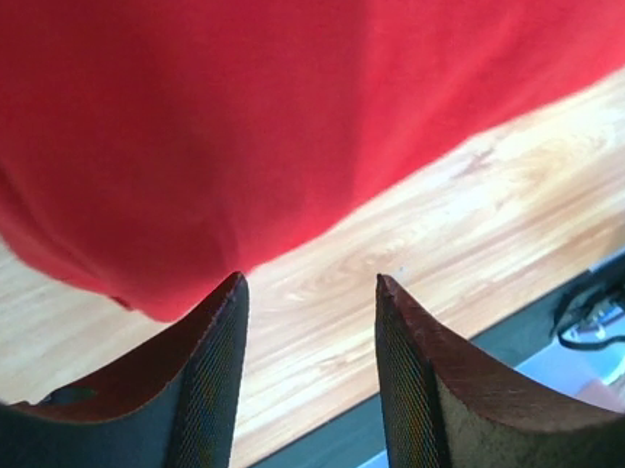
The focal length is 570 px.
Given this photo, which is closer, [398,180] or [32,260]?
[32,260]

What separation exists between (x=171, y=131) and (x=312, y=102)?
4.1cm

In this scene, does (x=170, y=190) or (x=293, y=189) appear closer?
(x=170, y=190)

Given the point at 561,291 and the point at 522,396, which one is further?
the point at 561,291

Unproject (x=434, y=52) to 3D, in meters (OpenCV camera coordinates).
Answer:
(0.038, -0.056, 0.174)

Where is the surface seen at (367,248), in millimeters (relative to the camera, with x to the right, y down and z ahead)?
(25, 7, 262)

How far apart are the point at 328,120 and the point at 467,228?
15.9cm

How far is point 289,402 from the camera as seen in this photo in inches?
13.17

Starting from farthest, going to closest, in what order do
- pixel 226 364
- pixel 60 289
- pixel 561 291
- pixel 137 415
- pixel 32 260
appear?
pixel 561 291, pixel 60 289, pixel 32 260, pixel 226 364, pixel 137 415

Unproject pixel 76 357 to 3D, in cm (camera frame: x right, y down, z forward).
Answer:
(-8.6, 4.4, 20.6)

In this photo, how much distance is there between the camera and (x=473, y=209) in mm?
292

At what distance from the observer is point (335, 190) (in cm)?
19.3

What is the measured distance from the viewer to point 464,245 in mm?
318

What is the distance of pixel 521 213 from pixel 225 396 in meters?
0.264

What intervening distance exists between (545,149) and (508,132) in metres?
0.045

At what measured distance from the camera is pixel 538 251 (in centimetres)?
38.8

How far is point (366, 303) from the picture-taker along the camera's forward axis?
0.301 m

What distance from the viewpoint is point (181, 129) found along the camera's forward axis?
14.8cm

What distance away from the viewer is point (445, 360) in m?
0.093

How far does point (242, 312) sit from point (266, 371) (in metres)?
0.162

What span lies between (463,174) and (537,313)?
265 millimetres

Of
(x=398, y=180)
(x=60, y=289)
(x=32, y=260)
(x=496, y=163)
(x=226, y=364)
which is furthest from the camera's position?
(x=496, y=163)

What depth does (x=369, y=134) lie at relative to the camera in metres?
0.183
